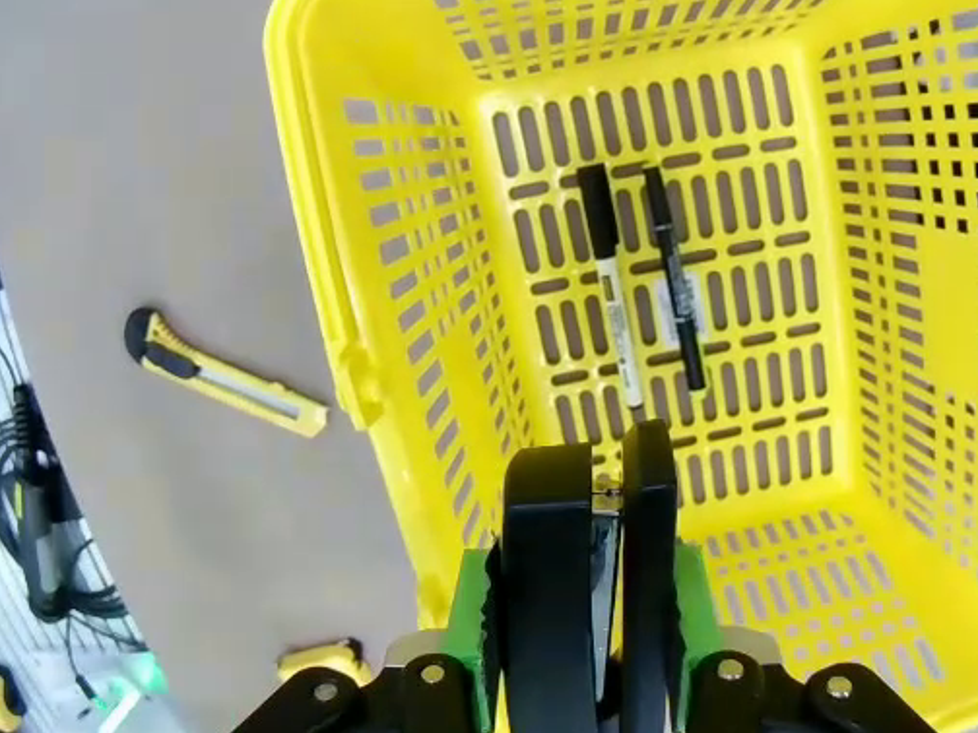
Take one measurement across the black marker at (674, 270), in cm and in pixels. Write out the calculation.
Actual size ≈ 12.4 cm
Endpoints: (651, 167), (701, 388)
Size in the image = √((701 − 651)² + (388 − 167)²) = 227 px
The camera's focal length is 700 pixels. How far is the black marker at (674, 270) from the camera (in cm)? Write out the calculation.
Depth = focal length × actual size ÷ size in the image = 700 × 12.4 ÷ 227 = 38.2 cm
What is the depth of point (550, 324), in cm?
38.9
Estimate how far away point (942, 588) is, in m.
0.318
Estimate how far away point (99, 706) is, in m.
0.591
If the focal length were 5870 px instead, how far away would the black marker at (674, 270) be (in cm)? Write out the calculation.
Depth = focal length × actual size ÷ size in the image = 5870 × 12.4 ÷ 227 = 320.7 cm
